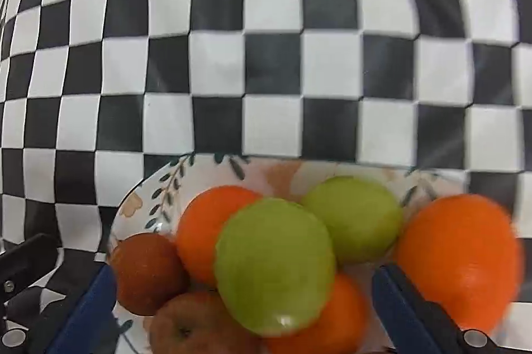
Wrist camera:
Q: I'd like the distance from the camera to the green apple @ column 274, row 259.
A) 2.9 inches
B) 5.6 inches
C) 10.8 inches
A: B
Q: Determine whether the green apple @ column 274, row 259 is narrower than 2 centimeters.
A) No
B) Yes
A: A
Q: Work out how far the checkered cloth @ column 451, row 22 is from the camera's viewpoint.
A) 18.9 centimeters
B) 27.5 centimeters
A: A
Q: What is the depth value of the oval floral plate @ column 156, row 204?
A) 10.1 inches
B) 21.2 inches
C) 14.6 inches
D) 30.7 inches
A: A
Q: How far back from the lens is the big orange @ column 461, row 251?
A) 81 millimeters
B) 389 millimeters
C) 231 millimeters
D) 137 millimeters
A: D
